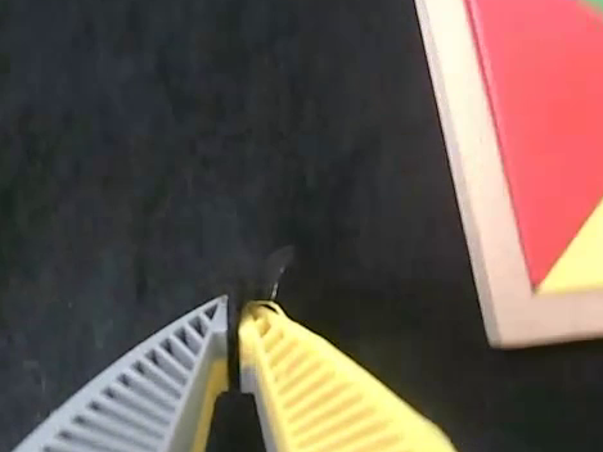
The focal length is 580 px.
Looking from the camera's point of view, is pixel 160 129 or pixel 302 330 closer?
pixel 302 330

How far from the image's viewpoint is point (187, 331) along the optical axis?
0.113 m

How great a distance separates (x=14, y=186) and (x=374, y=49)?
0.096m

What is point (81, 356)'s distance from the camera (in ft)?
0.449

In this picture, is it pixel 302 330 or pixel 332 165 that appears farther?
pixel 332 165

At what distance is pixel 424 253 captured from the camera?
0.141 m

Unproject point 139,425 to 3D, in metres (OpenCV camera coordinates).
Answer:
(-0.024, 0.030, 0.088)

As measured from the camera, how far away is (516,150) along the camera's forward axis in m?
0.140

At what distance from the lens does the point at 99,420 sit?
88 millimetres

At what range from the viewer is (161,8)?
14.9cm

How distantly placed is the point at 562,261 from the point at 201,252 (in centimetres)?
8.3

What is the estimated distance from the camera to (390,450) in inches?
3.32

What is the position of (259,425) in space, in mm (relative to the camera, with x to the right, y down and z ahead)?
(-10, 45, 133)

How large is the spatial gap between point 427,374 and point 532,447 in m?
0.027

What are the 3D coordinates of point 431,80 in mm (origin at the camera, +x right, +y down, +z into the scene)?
(32, -36, 146)

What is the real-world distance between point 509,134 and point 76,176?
0.346 ft

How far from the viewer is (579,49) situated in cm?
14.3

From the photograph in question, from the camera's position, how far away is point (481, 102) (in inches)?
5.59

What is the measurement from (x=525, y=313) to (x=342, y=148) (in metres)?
0.056

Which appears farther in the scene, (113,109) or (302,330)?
(113,109)

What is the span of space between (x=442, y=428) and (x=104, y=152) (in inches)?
4.08
